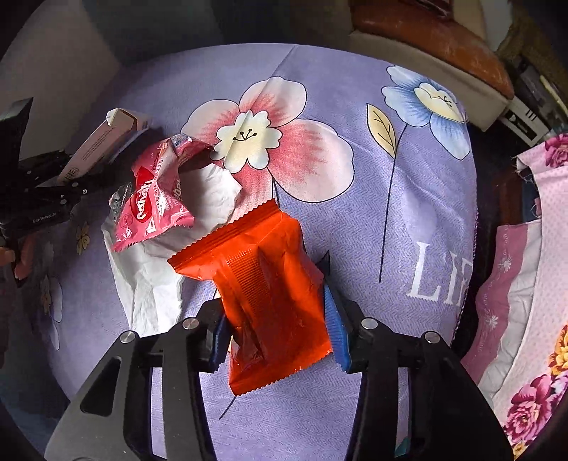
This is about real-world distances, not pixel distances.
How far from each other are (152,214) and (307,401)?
0.548ft

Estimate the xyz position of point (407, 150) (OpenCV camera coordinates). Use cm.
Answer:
(10.6, -6.5, 15.1)

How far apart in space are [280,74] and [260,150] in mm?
106

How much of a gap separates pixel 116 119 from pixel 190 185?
92 millimetres

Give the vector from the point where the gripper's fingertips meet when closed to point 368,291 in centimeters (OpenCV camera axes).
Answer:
(5.6, 0.5, 0.0)

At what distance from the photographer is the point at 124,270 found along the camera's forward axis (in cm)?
14.7

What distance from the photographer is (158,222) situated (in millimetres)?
125

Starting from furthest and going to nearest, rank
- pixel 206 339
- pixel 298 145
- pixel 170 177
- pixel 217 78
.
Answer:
1. pixel 217 78
2. pixel 298 145
3. pixel 170 177
4. pixel 206 339

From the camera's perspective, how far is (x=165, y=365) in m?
0.052

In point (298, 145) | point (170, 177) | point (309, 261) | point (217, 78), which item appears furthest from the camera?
point (217, 78)

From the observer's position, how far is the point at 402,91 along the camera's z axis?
0.553 ft

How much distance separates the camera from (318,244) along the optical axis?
142 millimetres

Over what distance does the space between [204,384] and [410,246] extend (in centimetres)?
17.8

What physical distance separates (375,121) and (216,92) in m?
0.166

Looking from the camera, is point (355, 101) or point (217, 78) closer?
point (355, 101)

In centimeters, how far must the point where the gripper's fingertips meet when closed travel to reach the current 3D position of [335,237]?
4.9

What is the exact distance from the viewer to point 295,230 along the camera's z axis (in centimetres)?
10.3

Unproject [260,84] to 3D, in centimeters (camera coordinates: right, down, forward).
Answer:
(-2.1, -14.7, 18.7)

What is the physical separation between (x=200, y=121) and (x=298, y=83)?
4.15 inches

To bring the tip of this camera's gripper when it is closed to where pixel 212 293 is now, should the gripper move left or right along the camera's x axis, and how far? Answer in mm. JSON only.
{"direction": "left", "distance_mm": 48}

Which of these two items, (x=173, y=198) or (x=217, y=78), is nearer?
(x=173, y=198)

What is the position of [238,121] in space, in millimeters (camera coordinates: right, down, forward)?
(-37, -96, 177)

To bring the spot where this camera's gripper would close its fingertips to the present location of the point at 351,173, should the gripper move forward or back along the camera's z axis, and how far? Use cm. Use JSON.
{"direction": "forward", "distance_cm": 2.3}

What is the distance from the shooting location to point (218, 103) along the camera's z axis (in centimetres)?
19.1

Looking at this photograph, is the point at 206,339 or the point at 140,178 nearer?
the point at 206,339

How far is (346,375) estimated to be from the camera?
116 millimetres

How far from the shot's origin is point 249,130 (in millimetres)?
170
